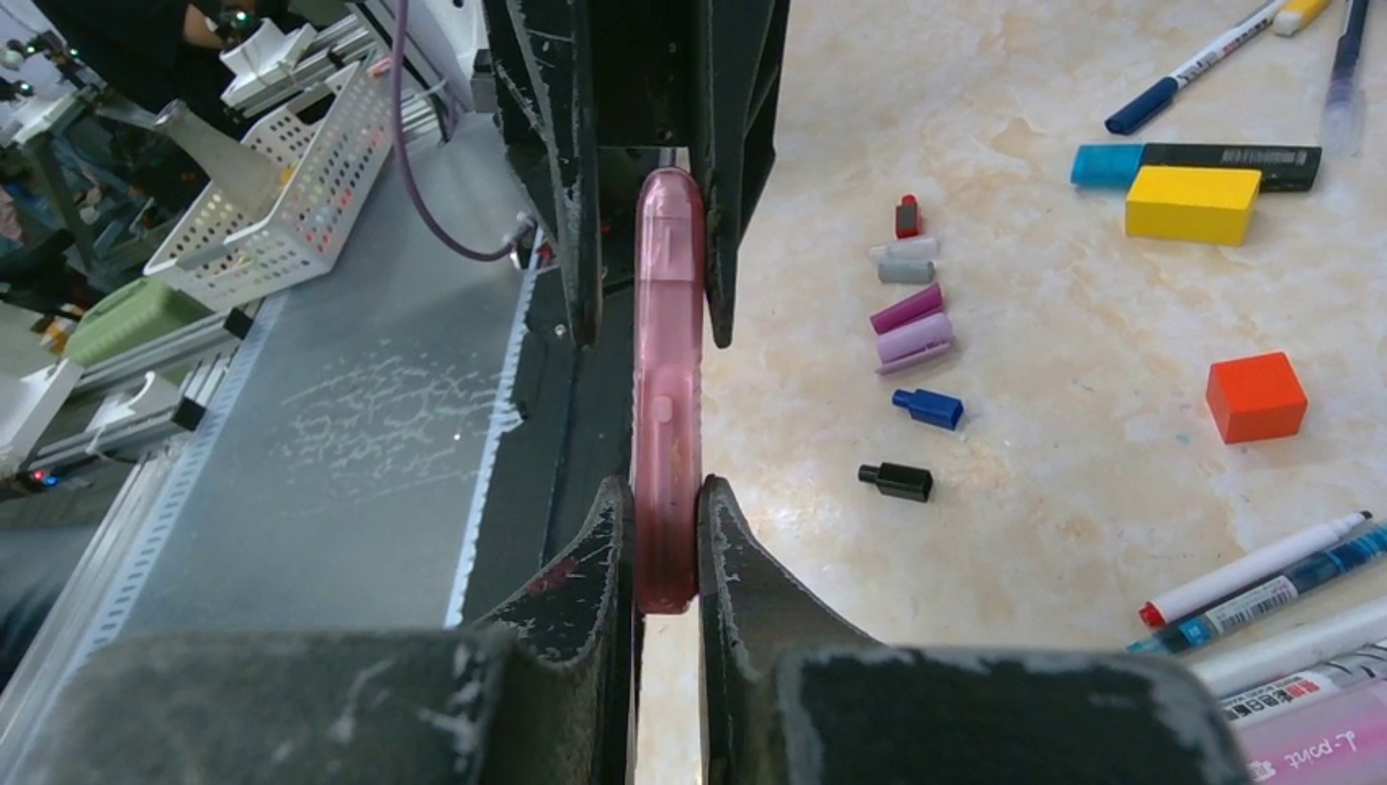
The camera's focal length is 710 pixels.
Question: Across, is the yellow block near column 1186, row 203 bigger than 5 centimetres?
Answer: Nope

Question: what is distance of the yellow block near column 1186, row 203 to the camera
I need it in cm.
Answer: 33.4 centimetres

Question: Find the depth of the pink pen near column 666, row 450. I need it in cm.
Answer: 12.8 centimetres

Question: Estimate the pink pen near column 666, row 450's real width, not how big it looks in the image. I need it in cm.
Answer: 1.2 centimetres

Question: If you measured the pink pen near column 666, row 450 with a tape, what would you get along its longest side, in cm?
Answer: 8.1 centimetres

